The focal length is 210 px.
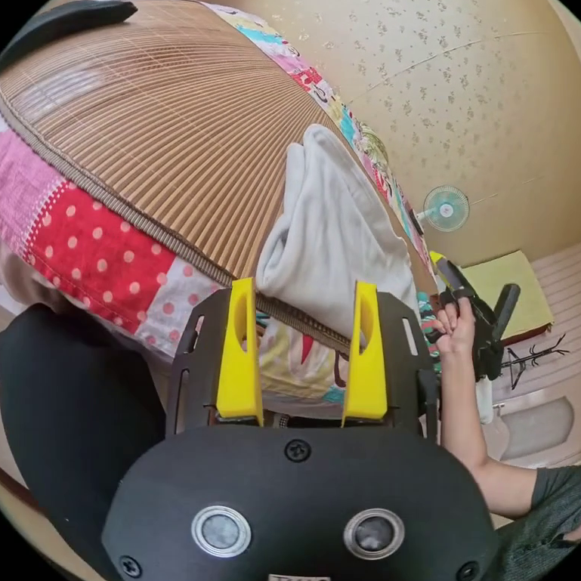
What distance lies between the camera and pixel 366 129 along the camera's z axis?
1.21 m

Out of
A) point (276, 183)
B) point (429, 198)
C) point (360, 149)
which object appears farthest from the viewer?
point (429, 198)

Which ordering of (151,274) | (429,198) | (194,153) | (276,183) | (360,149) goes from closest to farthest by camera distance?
(151,274) < (194,153) < (276,183) < (360,149) < (429,198)

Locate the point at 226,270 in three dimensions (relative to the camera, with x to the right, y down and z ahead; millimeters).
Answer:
(-60, -18, 194)

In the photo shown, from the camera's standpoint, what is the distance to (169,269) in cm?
16.3

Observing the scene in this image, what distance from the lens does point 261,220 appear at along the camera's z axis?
0.832ft

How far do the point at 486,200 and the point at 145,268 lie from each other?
2.60m

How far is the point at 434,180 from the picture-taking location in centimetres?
148.1

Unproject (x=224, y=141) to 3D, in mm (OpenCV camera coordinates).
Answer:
(-94, -201, 242)

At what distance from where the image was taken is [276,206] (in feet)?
0.93

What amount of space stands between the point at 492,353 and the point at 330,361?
0.70m

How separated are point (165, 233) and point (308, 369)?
21.3cm

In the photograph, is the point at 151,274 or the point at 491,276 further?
the point at 491,276

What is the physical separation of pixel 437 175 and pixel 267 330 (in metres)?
2.08

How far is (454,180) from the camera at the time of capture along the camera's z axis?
55.72 inches

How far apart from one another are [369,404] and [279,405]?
244mm

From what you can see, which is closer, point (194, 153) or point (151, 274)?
point (151, 274)

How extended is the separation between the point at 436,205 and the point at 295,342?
1846mm

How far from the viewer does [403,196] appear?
1619 mm

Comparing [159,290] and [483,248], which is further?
[483,248]

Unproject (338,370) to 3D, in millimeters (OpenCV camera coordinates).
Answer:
(64, 111, 279)

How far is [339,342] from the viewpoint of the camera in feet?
0.94

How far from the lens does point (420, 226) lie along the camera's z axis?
5.123 feet
